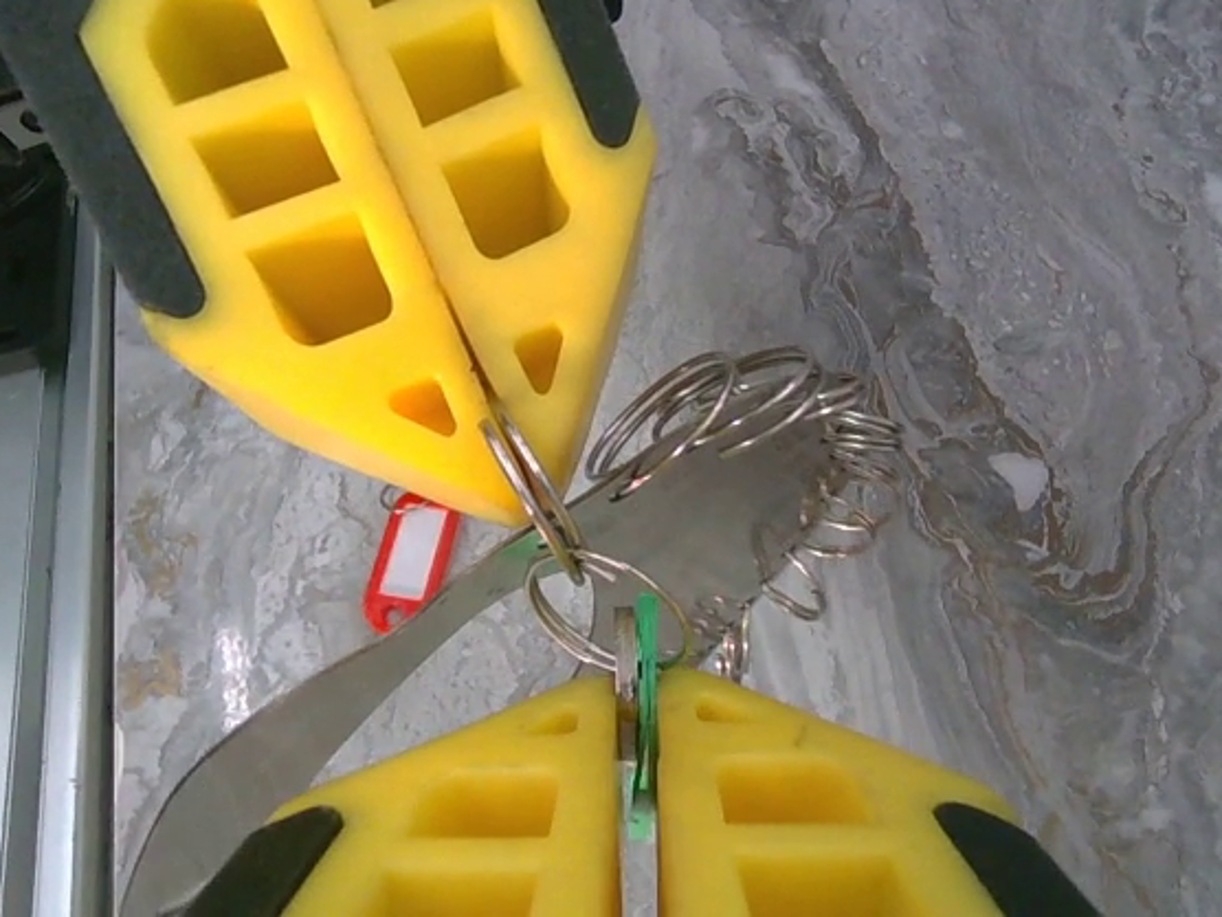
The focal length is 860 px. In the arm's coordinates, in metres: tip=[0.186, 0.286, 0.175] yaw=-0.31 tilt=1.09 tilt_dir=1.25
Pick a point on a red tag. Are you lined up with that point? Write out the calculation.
Red tag: pixel (418, 542)
Going straight down, the gripper lands at: (630, 899)
Offset right in the image: about -0.066 m
Offset up in the image: about 0.098 m
Image right, in the arm's axes = (cos(yaw), sin(yaw)) = (cos(-0.31), sin(-0.31)) = (0.952, -0.305)
Image up, in the arm's axes = (-sin(yaw), cos(yaw)) = (0.305, 0.952)
Move = offset right * image right + offset up * image up = -0.066 * (0.952, -0.305) + 0.098 * (0.305, 0.952) = (-0.033, 0.113) m
Target = tip + move = (0.186, 0.286) + (-0.033, 0.113) = (0.153, 0.399) m
Distance to move = sqrt((-0.033)^2 + 0.113^2) = 0.118 m
Lined up (within 0.02 m)? 0.118 >= 0.02, so no
